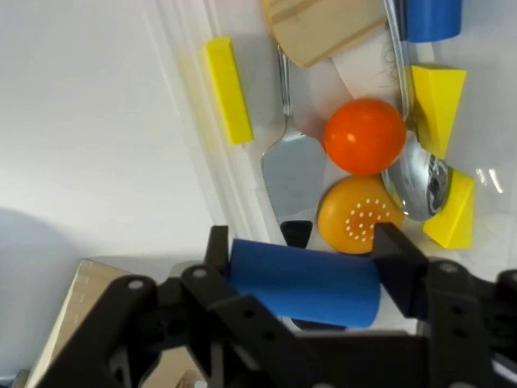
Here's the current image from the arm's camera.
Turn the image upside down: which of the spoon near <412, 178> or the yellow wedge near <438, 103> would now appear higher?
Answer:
the spoon
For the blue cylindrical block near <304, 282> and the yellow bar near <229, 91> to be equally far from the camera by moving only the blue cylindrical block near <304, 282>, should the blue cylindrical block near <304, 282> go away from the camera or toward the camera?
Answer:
away from the camera
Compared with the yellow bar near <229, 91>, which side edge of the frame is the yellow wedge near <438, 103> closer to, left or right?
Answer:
right
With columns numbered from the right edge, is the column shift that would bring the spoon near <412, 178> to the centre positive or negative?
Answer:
positive
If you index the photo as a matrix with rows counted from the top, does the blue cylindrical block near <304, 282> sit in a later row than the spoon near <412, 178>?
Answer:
yes
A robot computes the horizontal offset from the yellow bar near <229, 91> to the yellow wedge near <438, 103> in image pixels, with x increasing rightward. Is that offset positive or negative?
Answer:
positive
